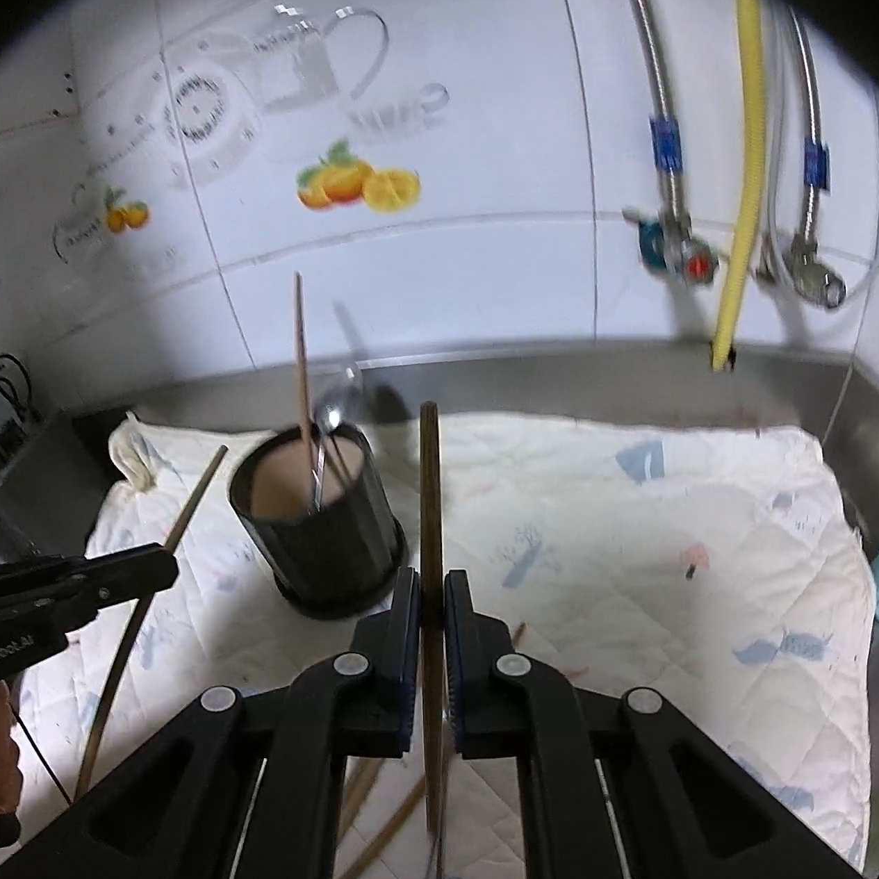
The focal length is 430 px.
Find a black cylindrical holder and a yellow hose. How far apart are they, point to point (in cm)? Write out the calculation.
Black cylindrical holder: pixel (334, 559), depth ≈ 26.8 cm
Yellow hose: pixel (739, 267), depth ≈ 25.3 cm
Gap across the image ≈ 38.9 cm
Depth gap = 26.8 - 25.3 = 1.5 cm
Distance = √(gap across the image² + depth gap²) = √(38.9² + 1.5²) = 38.9 cm
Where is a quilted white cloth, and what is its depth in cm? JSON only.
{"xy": [701, 568], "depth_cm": 27.4}
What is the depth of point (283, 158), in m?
0.263
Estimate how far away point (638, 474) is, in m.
0.340
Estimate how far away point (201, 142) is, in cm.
24.7
